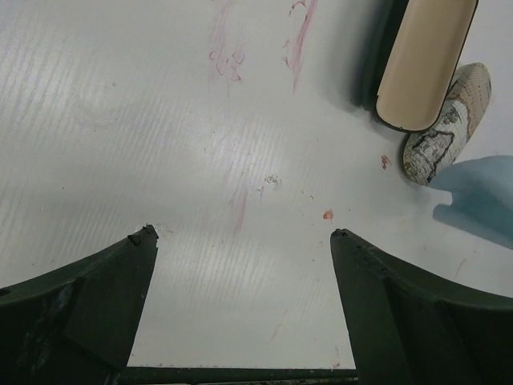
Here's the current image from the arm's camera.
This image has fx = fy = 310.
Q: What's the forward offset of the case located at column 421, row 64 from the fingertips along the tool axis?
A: 21.7 centimeters
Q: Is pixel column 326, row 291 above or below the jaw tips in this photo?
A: below
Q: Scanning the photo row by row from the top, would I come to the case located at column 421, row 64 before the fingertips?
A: yes
